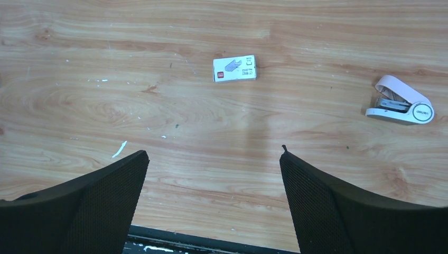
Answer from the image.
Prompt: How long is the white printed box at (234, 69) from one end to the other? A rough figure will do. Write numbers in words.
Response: Six centimetres.

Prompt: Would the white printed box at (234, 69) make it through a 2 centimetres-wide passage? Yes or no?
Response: No.

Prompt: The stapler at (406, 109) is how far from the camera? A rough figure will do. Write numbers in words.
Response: Twenty-seven centimetres.

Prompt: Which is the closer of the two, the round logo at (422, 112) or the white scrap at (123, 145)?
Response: The round logo.

